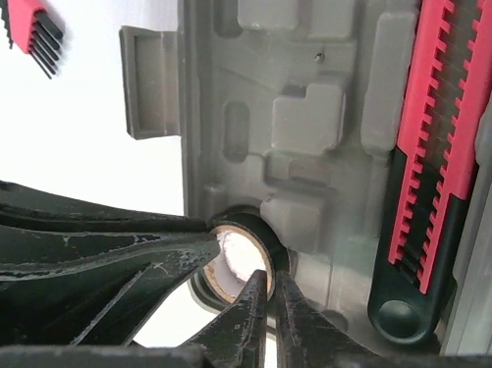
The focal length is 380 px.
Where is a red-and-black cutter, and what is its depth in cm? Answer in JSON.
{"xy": [452, 70], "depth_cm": 11.2}
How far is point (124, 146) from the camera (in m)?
0.221
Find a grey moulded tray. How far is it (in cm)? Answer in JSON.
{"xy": [288, 86], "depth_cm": 14.3}
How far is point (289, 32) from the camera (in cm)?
13.0
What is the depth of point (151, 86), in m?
0.152
